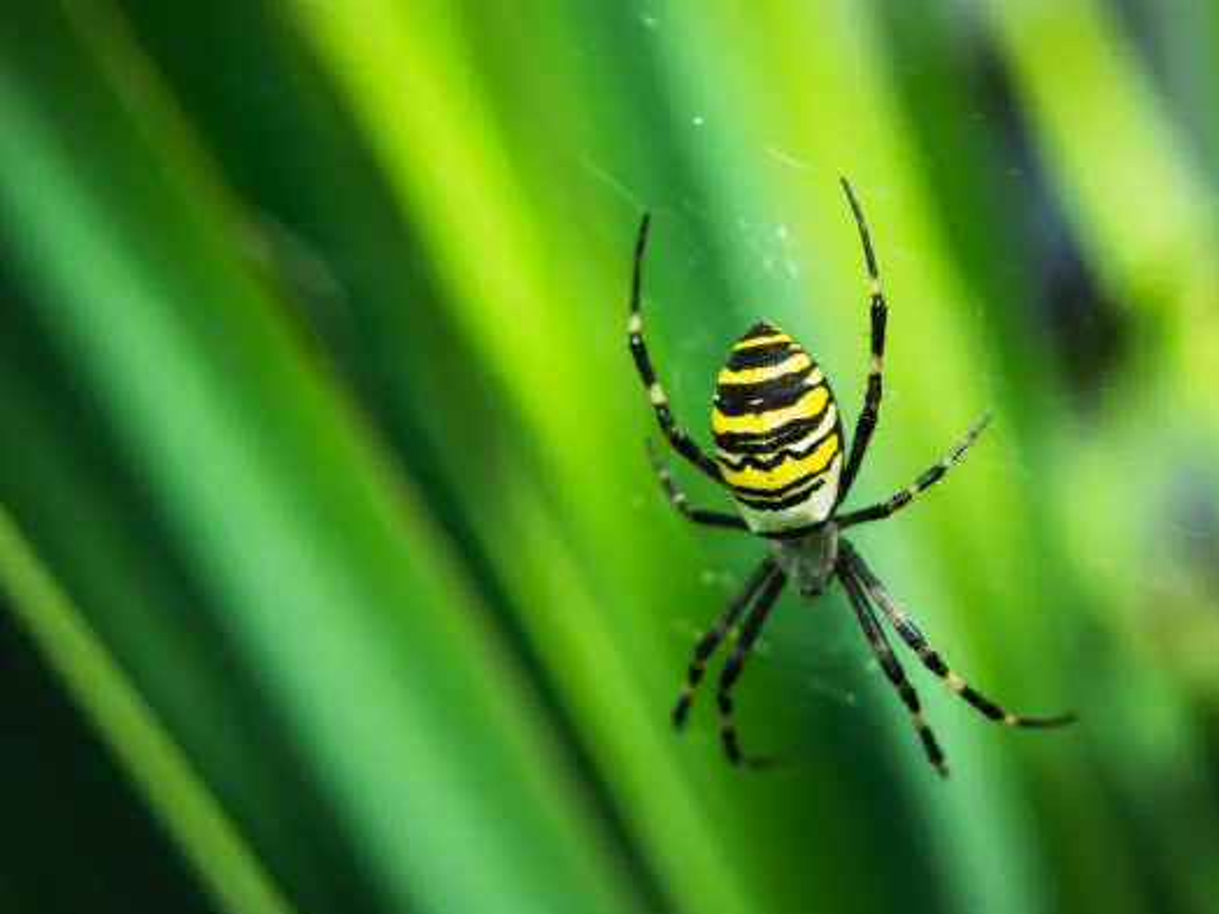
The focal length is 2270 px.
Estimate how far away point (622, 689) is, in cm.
13.3
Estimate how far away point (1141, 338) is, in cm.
15.2
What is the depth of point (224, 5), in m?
0.12
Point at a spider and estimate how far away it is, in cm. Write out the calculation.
Location: (796, 501)
Edges: (647, 217), (945, 775)
Size in pixels = √((945 - 647)² + (775 - 217)²) = 633 px
True size ≈ 3.8 cm
Depth = focal length × true size / size in pixels = 2270 × 3.8 / 633 = 13.6 cm
